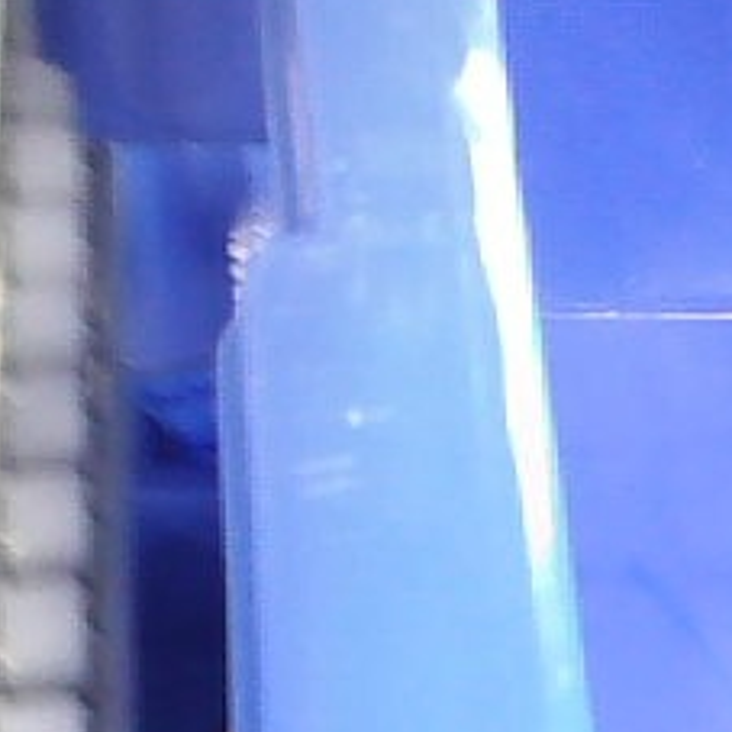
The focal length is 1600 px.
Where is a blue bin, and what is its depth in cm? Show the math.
Position in the image: (395, 594)
Edges: (233, 642), (574, 618)
Size in pixels = √((574 − 233)² + (642 − 618)²) = 342 px
Physical size ≈ 2.1 cm
Distance = focal length × physical size / size in pixels = 1600 × 2.1 / 342 = 9.8 cm
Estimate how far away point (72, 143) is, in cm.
49.9
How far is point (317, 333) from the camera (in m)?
0.101
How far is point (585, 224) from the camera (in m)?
0.314
